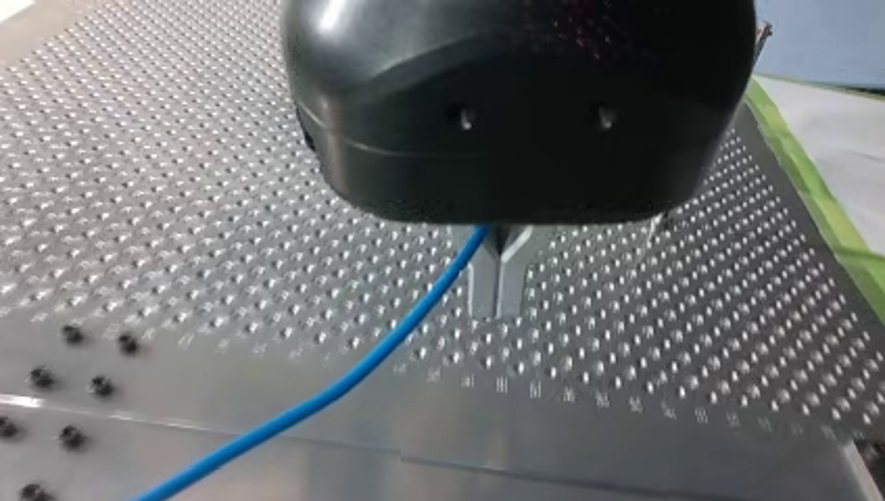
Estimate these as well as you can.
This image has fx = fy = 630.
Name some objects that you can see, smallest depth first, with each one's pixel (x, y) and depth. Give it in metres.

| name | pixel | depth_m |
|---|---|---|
| black bolt | [9, 428] | 0.293 |
| black bolt | [69, 437] | 0.294 |
| black bolt | [40, 376] | 0.318 |
| black bolt | [101, 387] | 0.319 |
| black bolt | [72, 335] | 0.341 |
| black bolt | [128, 343] | 0.343 |
| green tape | [852, 270] | 0.527 |

